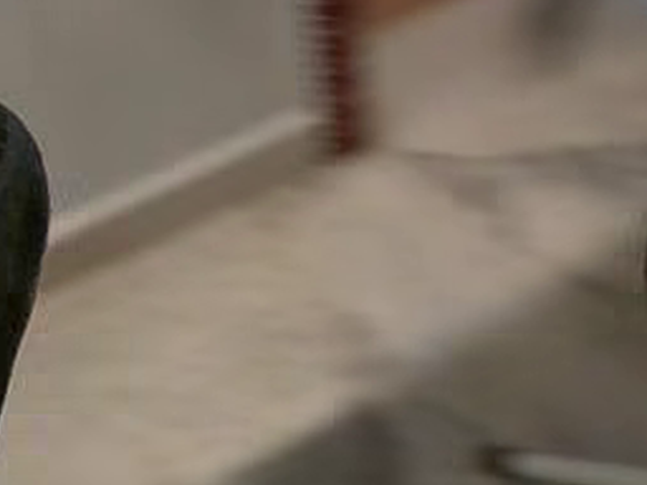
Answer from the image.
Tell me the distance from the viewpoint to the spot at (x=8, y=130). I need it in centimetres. roughly 9.6 centimetres
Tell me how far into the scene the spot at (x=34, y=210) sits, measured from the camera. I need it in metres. roughly 0.100 metres
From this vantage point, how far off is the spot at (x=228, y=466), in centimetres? roughly 99.0 centimetres
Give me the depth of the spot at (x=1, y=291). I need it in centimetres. roughly 9.0 centimetres
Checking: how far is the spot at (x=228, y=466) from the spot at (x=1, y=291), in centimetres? roughly 92.4 centimetres
